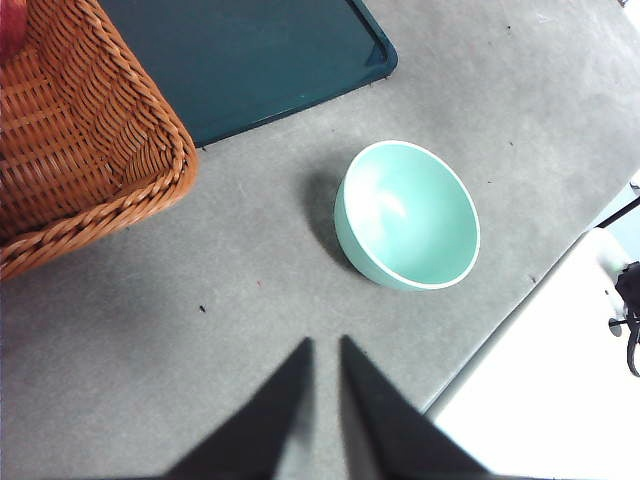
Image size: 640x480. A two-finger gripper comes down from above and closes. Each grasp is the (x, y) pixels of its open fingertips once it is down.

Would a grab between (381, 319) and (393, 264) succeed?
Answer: Yes

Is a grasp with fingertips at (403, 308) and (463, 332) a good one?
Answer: No

